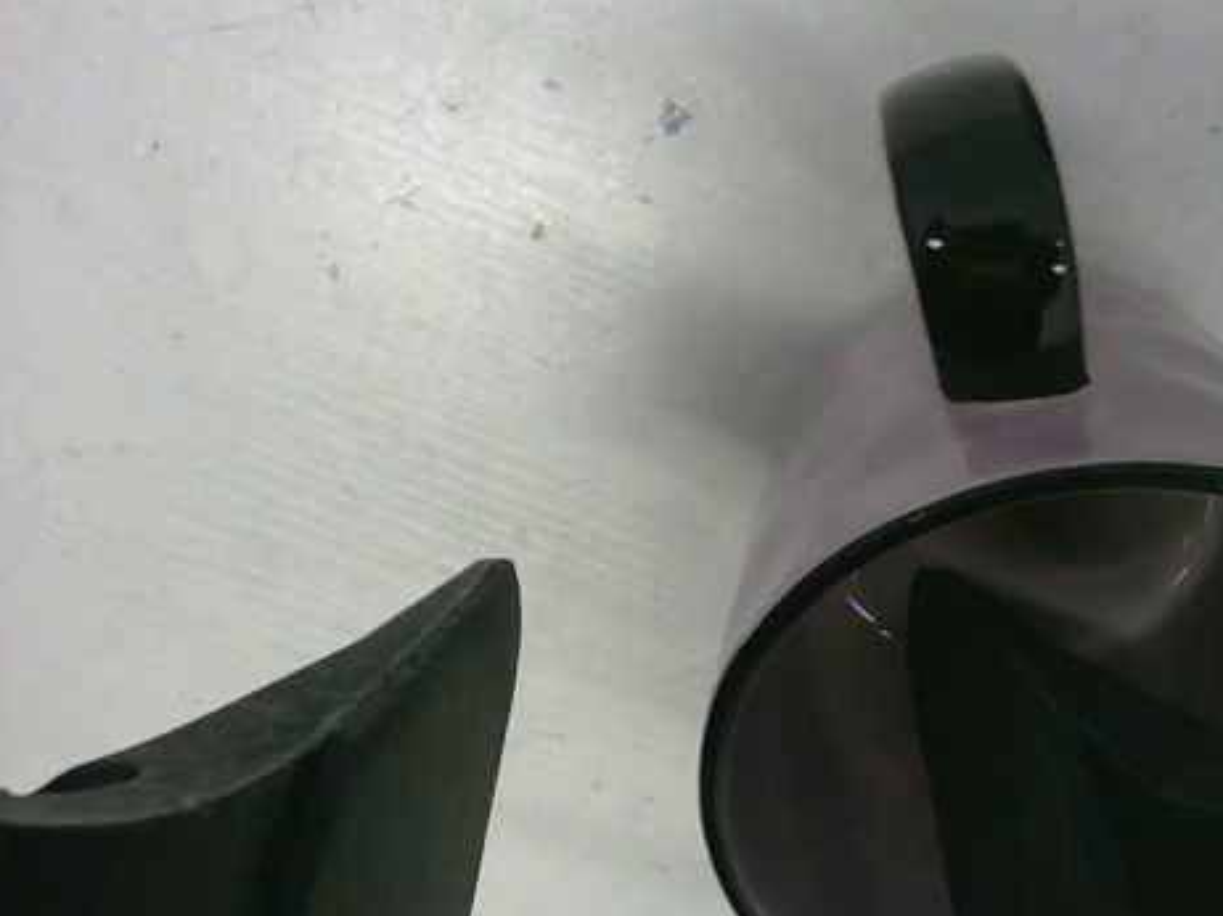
The handle at pixel (983, 207) measures 1.5cm across.
The length of the handle at pixel (983, 207) is about 3.5cm.
The z-distance from the camera to the mug at pixel (1031, 430) is 10.2cm.
The handle at pixel (983, 207) lies at roughly 9.8cm from the camera.
